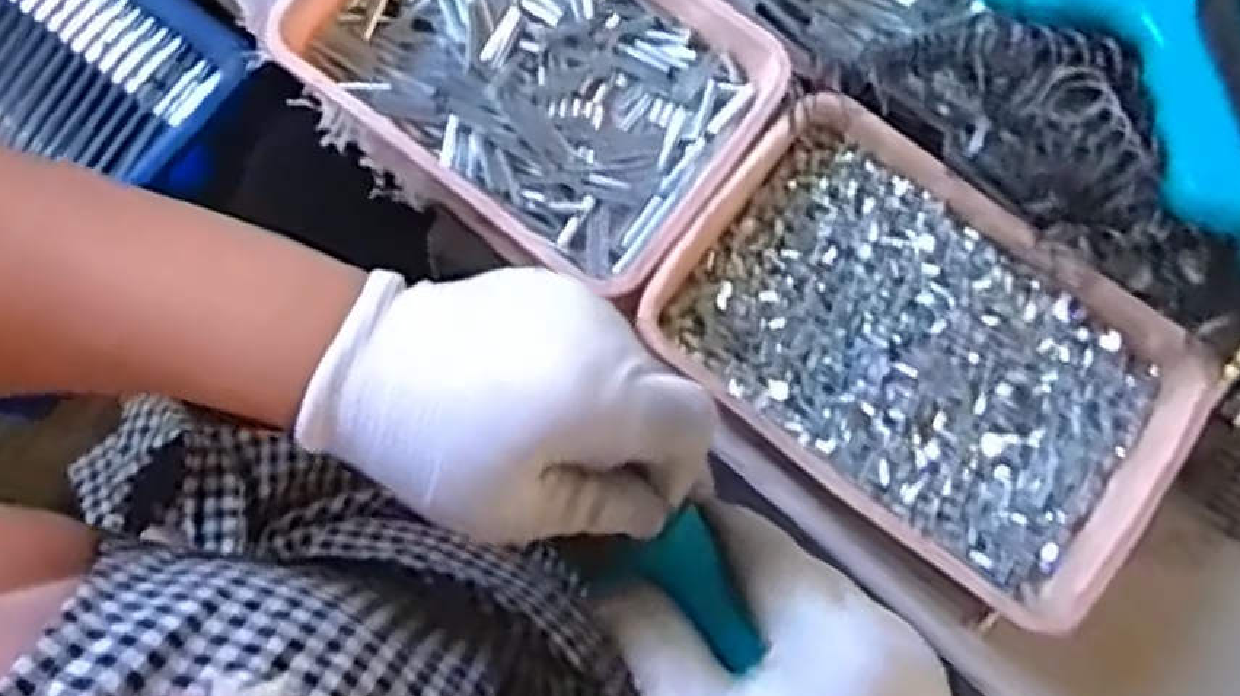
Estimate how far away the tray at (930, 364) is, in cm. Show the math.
Opposite edges: (719, 194), (1151, 519)
Physical span: about 22.3 cm
Span in pixels = sqrt((1151 - 719)^2 + (519 - 194)^2) = 541 px
Focal length: about 1110 px
Depth = focal length * physical span / span in pixels = 1110 * 22.3 / 541 = 45.8 cm
